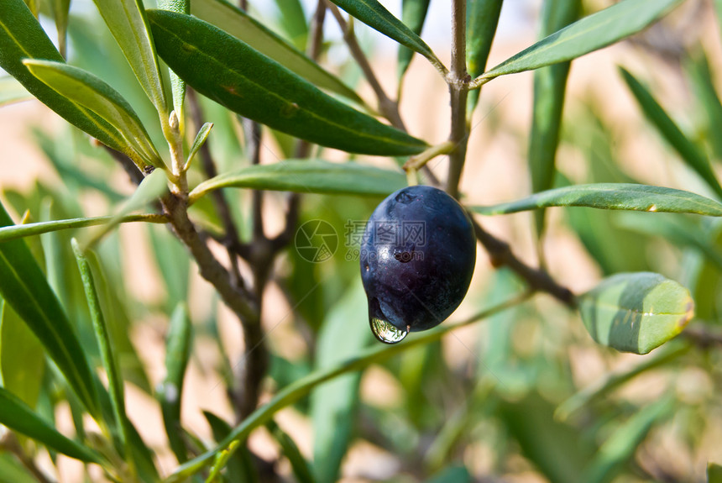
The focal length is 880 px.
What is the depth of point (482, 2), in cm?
14.5
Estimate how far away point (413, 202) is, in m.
0.128
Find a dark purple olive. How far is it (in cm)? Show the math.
Pixel: (416, 261)
Endpoints: (395, 342), (433, 187)
Size in the image = sqrt((433 - 395)^2 + (342 - 187)^2) = 160 px
Physical size: about 2.3 cm
Distance = focal length * physical size / size in the image = 880 * 2.3 / 160 = 12.6 cm
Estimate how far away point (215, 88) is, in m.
0.128
